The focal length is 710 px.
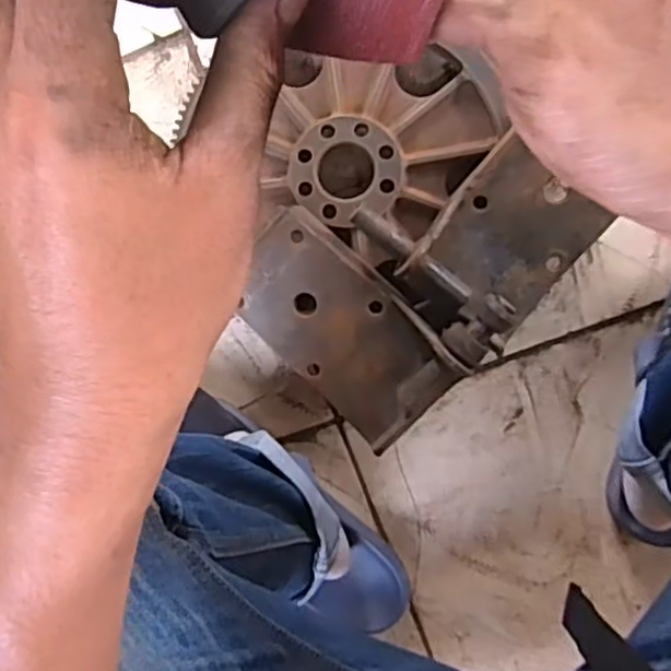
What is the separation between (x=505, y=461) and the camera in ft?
2.25

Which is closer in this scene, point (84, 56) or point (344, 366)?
point (84, 56)

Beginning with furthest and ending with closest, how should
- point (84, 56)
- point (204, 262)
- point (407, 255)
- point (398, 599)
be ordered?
point (398, 599)
point (407, 255)
point (204, 262)
point (84, 56)

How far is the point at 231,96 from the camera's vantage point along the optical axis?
15.6 centimetres

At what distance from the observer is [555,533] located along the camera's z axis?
0.69 meters

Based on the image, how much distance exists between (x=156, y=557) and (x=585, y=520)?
1.604ft

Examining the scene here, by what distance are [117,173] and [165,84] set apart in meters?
0.58

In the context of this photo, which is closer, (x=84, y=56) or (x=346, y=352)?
(x=84, y=56)

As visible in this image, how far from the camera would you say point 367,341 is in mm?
619

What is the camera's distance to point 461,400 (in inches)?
26.79

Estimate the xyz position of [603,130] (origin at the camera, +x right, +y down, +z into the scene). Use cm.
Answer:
(5.0, -4.0, 14.0)

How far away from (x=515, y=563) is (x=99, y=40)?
0.65m

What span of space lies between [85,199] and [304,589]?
1.504 ft

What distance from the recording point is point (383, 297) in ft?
1.99

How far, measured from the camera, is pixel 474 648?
2.296 ft

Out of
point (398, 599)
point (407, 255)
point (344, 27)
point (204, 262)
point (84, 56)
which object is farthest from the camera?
point (398, 599)

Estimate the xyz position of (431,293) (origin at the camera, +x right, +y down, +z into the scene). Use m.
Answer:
(0.073, -0.039, 0.595)

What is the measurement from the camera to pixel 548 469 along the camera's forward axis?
0.69 meters

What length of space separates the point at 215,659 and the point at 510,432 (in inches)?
17.16

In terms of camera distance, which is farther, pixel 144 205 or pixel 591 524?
pixel 591 524

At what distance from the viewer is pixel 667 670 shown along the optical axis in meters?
0.41

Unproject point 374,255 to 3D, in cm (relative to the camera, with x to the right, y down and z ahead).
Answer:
(3.0, -7.4, 62.9)

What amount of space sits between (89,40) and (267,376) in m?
0.57
